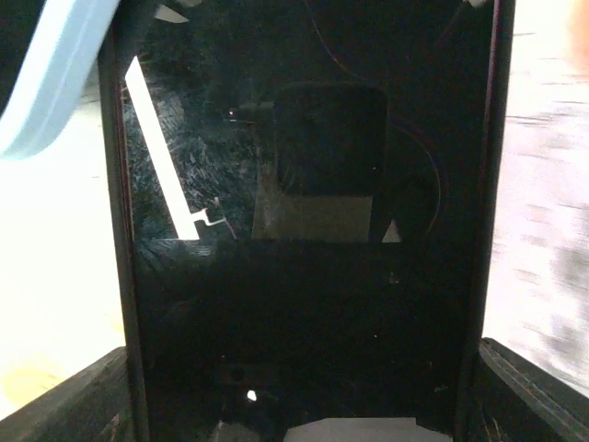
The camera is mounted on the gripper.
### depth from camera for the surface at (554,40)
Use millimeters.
Depth: 105 mm.

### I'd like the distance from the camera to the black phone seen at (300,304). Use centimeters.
Somewhere near 8.5 cm.

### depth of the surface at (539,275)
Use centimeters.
12.8 cm from the camera.

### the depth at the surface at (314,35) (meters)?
Estimated at 0.082 m.

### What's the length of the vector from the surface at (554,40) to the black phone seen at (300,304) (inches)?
I get 3.8 in.

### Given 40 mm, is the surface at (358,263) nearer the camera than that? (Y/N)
N

